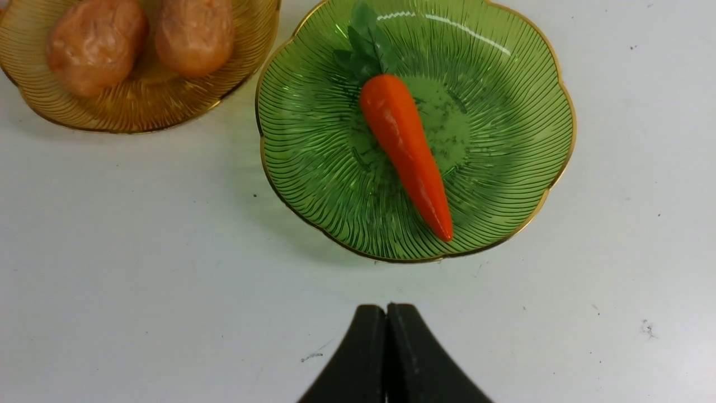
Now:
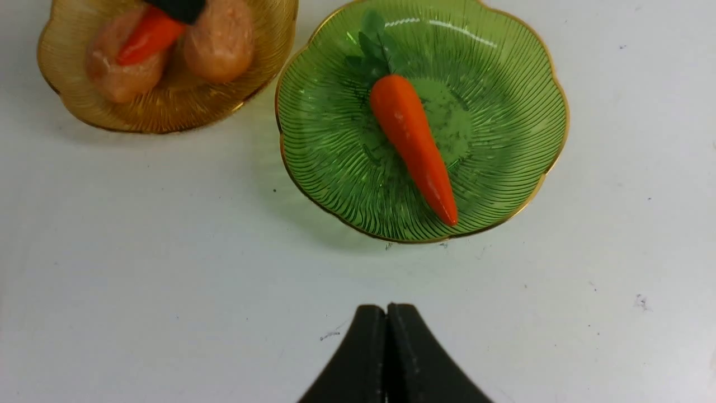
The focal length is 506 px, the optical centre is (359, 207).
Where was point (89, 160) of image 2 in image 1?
[51, 158]
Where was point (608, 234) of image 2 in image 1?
[613, 251]
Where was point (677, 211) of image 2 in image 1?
[687, 227]
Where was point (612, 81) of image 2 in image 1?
[622, 85]
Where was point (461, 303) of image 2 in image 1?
[453, 324]
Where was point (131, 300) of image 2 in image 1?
[94, 314]
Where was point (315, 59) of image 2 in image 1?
[301, 53]
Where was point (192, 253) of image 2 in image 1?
[163, 264]
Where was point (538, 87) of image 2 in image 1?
[543, 90]
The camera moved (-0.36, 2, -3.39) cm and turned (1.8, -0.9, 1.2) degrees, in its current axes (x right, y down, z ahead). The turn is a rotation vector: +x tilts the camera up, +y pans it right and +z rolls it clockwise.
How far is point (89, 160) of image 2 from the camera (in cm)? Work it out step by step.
Match in image 1: (51, 158)
Lens distortion: small
Without the rotation = (51, 158) rotated by (-1.8, 0.9, -1.2) degrees = (62, 181)
Disparity in x = 62 − 89 = -27 px
Pixels from centre = 62 − 359 = -297 px
Depth = (focal length × move right − pixels from centre × move ahead) / disparity = (506 × (-0.36) − (-297) × (-3.39)) / (-27) = (-182.16 − 1006.83) / (-27) = -1188.99 / (-27) = 44.0 cm
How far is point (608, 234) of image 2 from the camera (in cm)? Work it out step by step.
Match in image 1: (613, 251)
Lens distortion: small
Without the rotation = (613, 251) rotated by (-1.8, 0.9, -1.2) degrees = (625, 262)
Disparity in y = 262 − 234 = 28 px
Pixels from centre = 262 − 207 = 55 px
Depth = (focal length × move down − pixels from centre × move ahead) / disparity = (506 × 2 − 55 × (-3.39)) / 28 = (1012 − (-186.45)) / 28 = 1198.45 / 28 = 42.8 cm
